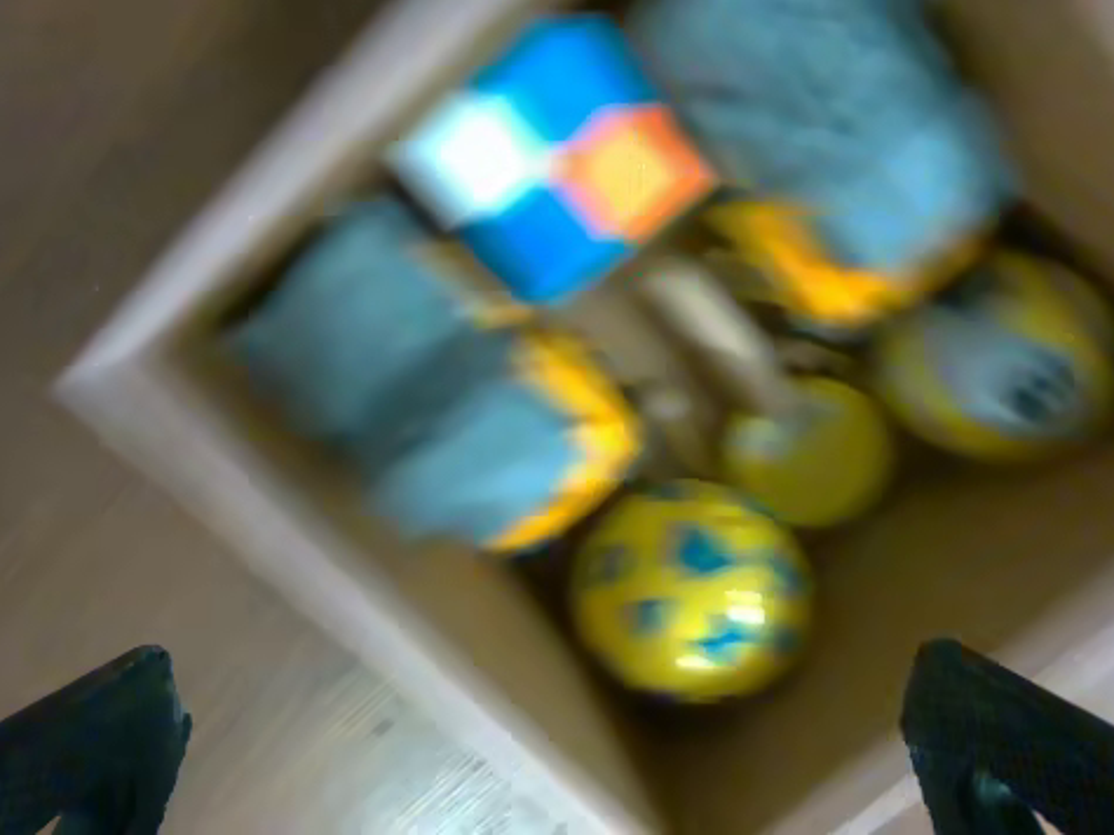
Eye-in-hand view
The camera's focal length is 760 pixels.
- Please report the distance between the lens and the yellow ball @ (693,589). A rough figure will do.
- Around 199 mm.
- Judging by the image, how wide do you think the colour cube @ (552,165) is? A rough figure will do.
- Maybe 57 mm.
- How far apart, point to point, are the colour cube @ (552,165) and the box @ (1056,561)? A rough figure will do.
- About 155 mm, straight-line.
- I'm curious how wide the yellow ball @ (693,589) is. A rough figure will do.
- 63 mm or so.
- I'd like the distance from the camera to the colour cube @ (552,165). A rough figure will do.
- Depth: 181 mm.
